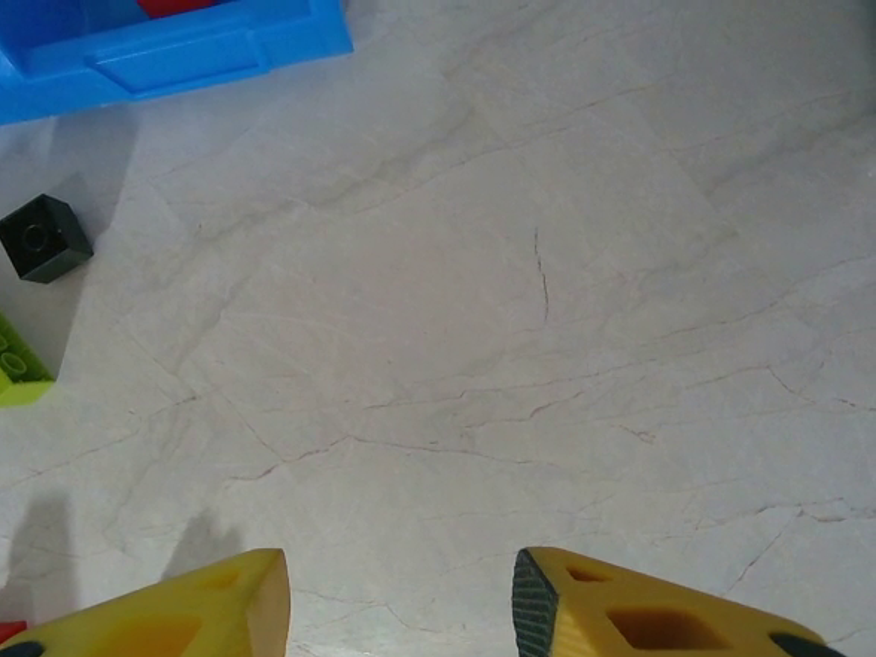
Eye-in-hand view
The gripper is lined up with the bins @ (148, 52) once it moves 107 mm left and 81 mm up.
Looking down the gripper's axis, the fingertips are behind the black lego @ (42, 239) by 214 mm.
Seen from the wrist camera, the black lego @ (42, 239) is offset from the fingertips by 175 mm left.
